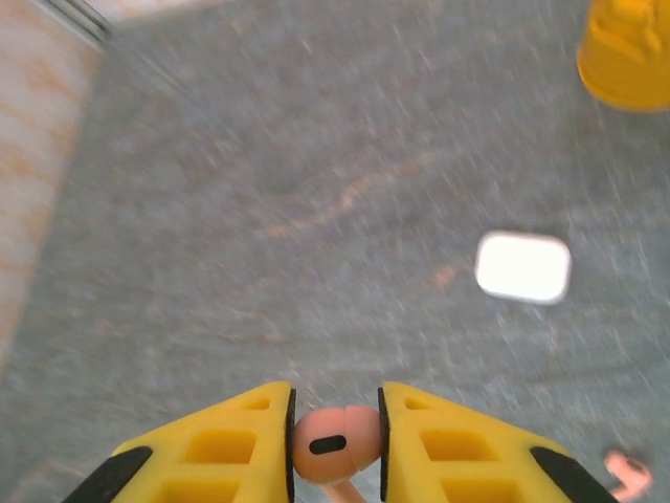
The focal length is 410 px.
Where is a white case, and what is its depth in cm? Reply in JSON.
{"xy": [523, 268], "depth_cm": 27.7}
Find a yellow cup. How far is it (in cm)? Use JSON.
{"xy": [627, 52], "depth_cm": 25.0}
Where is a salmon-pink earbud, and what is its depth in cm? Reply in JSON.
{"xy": [333, 440], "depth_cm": 8.5}
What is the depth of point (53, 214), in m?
0.558
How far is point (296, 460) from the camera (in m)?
0.083
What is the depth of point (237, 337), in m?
0.382
